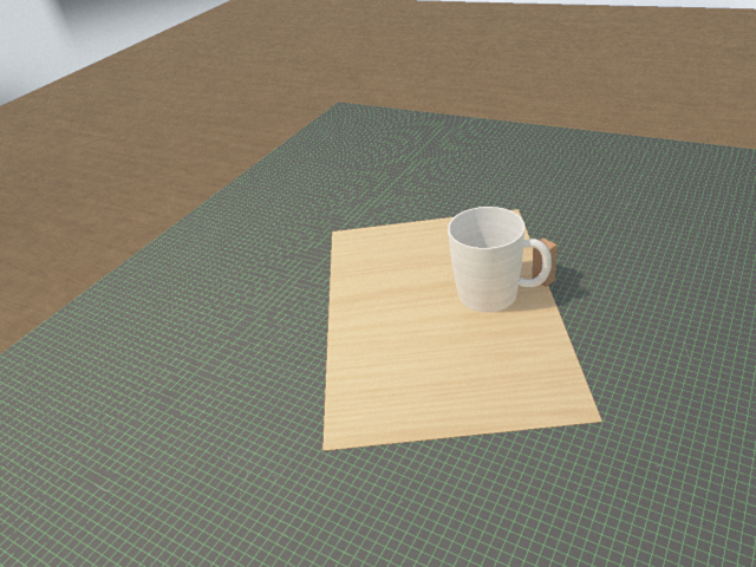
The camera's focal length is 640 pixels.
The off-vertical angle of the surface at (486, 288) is 6 deg.
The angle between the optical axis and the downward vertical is 52 deg.
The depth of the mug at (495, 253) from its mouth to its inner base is 10.3 centimetres.
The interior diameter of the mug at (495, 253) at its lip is 9.0 centimetres.
